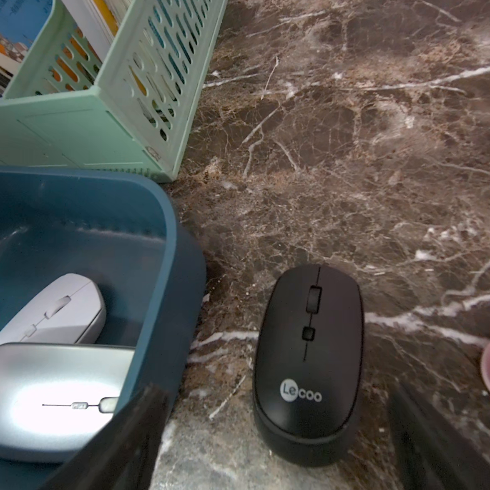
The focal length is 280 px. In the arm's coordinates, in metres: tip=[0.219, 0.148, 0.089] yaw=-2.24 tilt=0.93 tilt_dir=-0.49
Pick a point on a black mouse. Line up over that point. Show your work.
Black mouse: pixel (310, 351)
Spot straight below the gripper: (297, 396)
Error right in the image: about 0.007 m
Error up in the image: about 0.020 m
Image right, in the arm's axes = (cos(yaw), sin(yaw)) = (cos(-2.24), sin(-2.24)) = (-0.620, -0.784)
Image up, in the arm's axes = (-sin(yaw), cos(yaw)) = (0.784, -0.620)
Move = error right * image right + error up * image up = 0.007 * (-0.620, -0.784) + 0.020 * (0.784, -0.620) = (0.011, -0.018) m
New position = tip + move = (0.219, 0.148) + (0.011, -0.018) = (0.230, 0.130) m
Distance to move = sqrt(0.011^2 + (-0.018)^2) = 0.021 m
Already lined up (within 0.02 m)? 0.021 >= 0.02, so no
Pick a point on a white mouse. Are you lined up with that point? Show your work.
White mouse: pixel (62, 317)
Spot straight below the gripper: (297, 396)
Error right in the image: about -0.159 m
Error up in the image: about 0.044 m
Image right, in the arm's axes = (cos(yaw), sin(yaw)) = (cos(-2.24), sin(-2.24)) = (-0.620, -0.784)
Image up, in the arm's axes = (-sin(yaw), cos(yaw)) = (0.784, -0.620)
Move = error right * image right + error up * image up = -0.159 * (-0.620, -0.784) + 0.044 * (0.784, -0.620) = (0.133, 0.097) m
New position = tip + move = (0.219, 0.148) + (0.133, 0.097) = (0.352, 0.245) m
Distance to move = sqrt(0.133^2 + 0.097^2) = 0.165 m
Lined up (within 0.02 m)? 0.165 >= 0.02, so no
